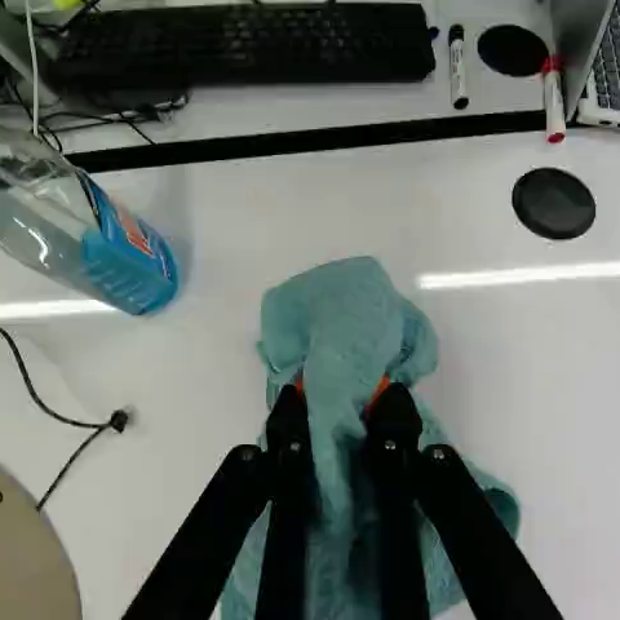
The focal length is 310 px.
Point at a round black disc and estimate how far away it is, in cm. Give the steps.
Position in the image: (553, 203)
Edge pixels: (513, 204), (594, 204)
Span in the image = 594 - 513 = 81 px
Physical span: about 9.0 cm
Depth = focal length * physical span / span in the image = 310 * 9.0 / 81 = 34.4 cm
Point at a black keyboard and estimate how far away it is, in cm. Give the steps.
Position in the image: (335, 41)
Edge pixels: (61, 51), (431, 39)
Span in the image = sqrt((431 - 61)^2 + (51 - 39)^2) = 370 px
Physical span: about 42.7 cm
Depth = focal length * physical span / span in the image = 310 * 42.7 / 370 = 35.8 cm
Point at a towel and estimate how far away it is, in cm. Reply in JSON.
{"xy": [337, 323], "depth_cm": 13.1}
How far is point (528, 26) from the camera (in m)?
0.390
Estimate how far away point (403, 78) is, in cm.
36.0
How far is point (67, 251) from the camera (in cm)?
20.2
